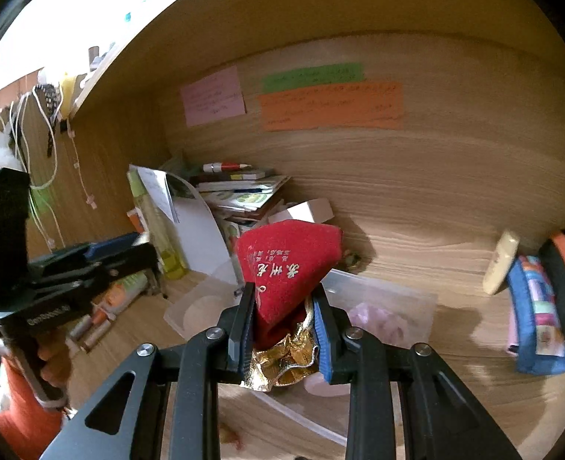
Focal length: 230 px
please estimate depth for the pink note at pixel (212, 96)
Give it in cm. Approximately 33.8 centimeters
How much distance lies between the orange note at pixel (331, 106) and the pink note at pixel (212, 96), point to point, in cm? Approximately 21.0 centimeters
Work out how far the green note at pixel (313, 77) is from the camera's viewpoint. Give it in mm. Approximately 255 millimeters
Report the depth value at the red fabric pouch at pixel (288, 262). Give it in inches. Approximately 4.2 inches
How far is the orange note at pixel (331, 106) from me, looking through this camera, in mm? Approximately 269 millimeters
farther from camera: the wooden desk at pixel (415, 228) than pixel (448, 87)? Yes
